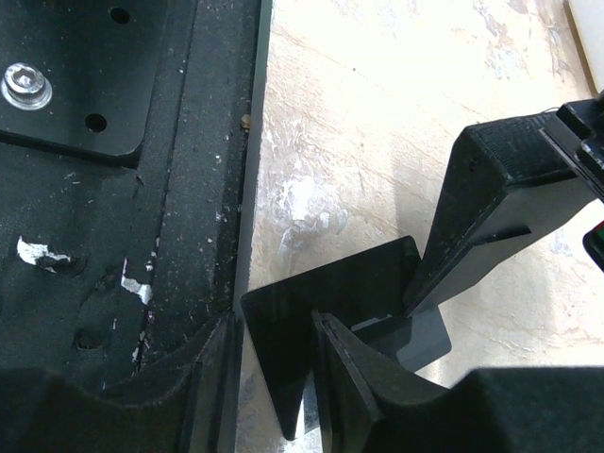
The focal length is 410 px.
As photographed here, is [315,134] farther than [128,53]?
Yes

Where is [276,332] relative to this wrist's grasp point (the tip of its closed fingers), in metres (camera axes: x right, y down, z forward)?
(0.001, 0.010, 0.001)

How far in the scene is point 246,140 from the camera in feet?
0.590

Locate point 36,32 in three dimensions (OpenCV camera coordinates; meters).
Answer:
(-0.083, -0.061, 0.123)

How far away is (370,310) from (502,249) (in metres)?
0.054

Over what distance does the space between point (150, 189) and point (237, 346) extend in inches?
2.47

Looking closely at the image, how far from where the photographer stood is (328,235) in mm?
168

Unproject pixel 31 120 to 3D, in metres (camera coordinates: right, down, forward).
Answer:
(-0.081, -0.032, 0.117)

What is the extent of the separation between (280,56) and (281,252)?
3.39 inches

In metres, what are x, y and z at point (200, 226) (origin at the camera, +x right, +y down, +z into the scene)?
(-0.041, 0.000, 0.162)

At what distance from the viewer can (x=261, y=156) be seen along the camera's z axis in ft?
0.531

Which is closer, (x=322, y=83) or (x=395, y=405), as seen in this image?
(x=395, y=405)

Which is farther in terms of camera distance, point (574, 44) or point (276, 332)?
point (574, 44)

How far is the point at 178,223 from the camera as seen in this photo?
15.8 centimetres

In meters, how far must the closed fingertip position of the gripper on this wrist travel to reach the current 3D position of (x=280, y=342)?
0.014

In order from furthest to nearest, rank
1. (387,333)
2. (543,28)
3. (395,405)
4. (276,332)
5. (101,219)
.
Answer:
(543,28)
(387,333)
(276,332)
(101,219)
(395,405)

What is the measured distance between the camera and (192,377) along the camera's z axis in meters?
0.081

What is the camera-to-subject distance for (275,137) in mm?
167

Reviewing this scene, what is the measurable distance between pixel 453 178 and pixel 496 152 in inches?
0.68

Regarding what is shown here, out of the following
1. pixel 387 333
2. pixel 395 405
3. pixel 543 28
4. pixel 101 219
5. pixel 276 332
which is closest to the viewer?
pixel 395 405

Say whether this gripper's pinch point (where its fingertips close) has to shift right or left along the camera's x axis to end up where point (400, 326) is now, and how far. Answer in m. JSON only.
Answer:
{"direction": "right", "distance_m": 0.051}

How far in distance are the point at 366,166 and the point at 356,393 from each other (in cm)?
12.7

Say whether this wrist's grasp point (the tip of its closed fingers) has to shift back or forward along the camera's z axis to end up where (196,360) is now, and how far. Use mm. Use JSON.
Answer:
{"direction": "back", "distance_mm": 56}

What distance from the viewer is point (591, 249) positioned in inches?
3.93

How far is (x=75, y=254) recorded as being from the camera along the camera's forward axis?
12.1 centimetres

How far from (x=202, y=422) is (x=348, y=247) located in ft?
0.342

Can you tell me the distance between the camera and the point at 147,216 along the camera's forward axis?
133mm
